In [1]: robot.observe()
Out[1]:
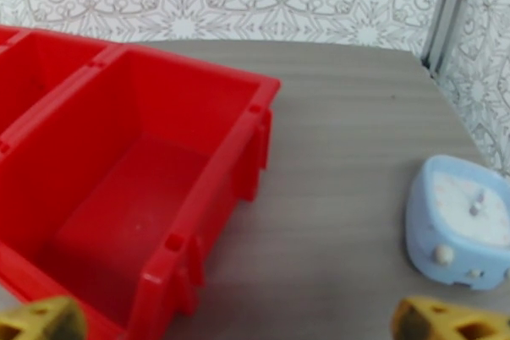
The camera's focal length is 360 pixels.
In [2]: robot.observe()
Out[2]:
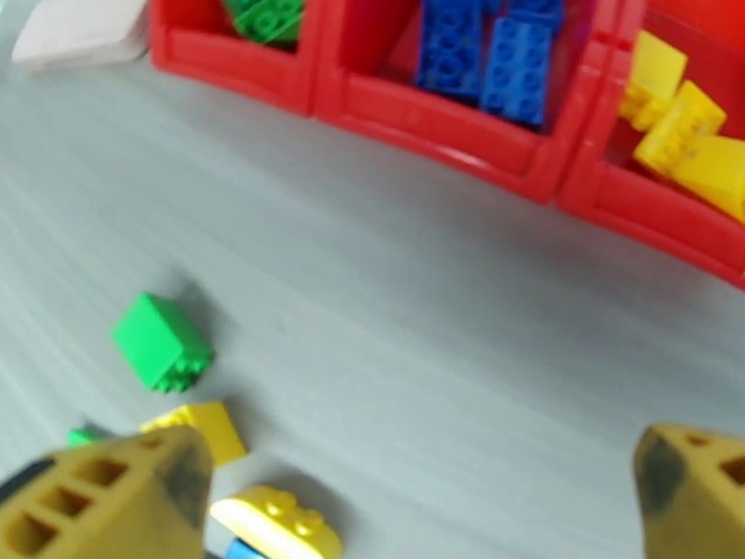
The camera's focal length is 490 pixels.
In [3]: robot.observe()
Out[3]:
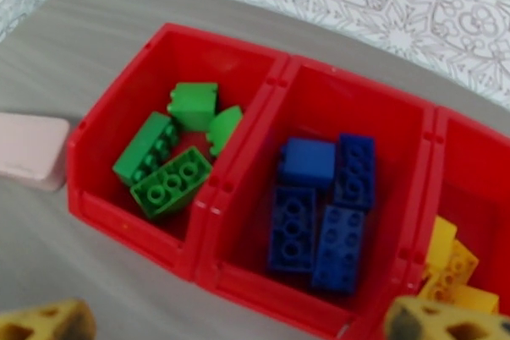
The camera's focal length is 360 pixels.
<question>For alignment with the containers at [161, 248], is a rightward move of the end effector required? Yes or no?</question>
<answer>No.</answer>
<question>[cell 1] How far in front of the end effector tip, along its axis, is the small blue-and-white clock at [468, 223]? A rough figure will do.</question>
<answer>3 inches.</answer>
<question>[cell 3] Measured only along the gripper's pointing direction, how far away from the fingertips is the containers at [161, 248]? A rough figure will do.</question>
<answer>5 inches.</answer>
